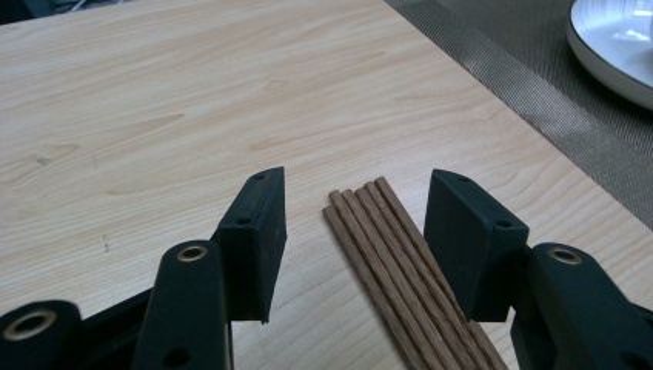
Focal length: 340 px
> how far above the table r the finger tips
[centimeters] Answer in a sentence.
To bring its tips level with the table, the hand must descend 7.5 centimeters.
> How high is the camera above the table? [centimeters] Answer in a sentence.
The camera is 17.1 centimeters above the table.
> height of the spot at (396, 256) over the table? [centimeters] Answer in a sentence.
Measured up from the table, the spot at (396, 256) is at 0.0 centimeters.
